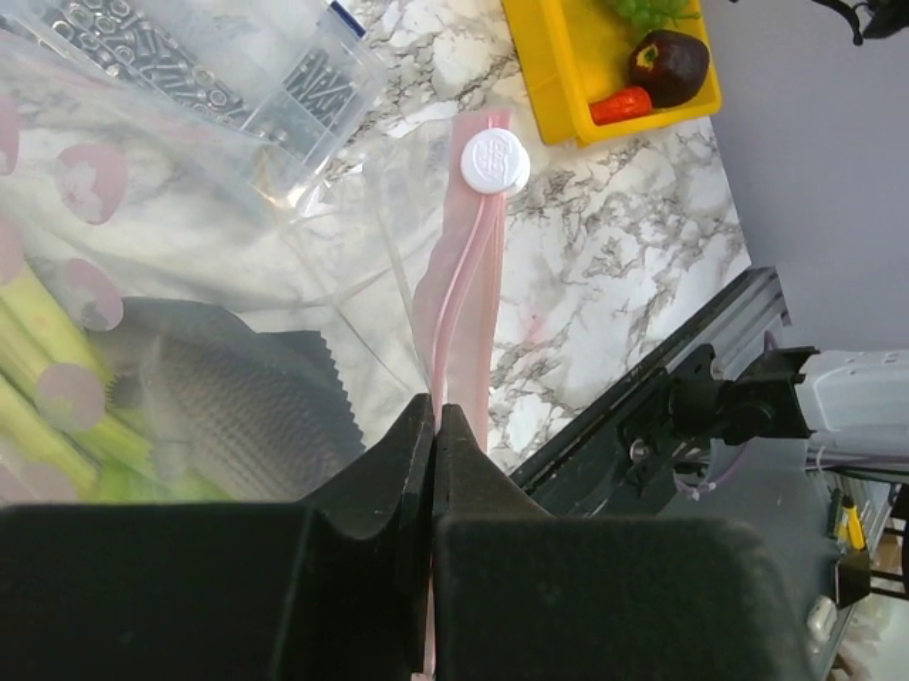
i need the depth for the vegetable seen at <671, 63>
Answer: 54.4 centimetres from the camera.
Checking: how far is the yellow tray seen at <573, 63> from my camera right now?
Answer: It's 45.5 centimetres away.
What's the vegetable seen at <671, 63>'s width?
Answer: About 7.9 centimetres.
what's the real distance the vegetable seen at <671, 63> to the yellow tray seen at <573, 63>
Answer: Close to 15.3 centimetres.
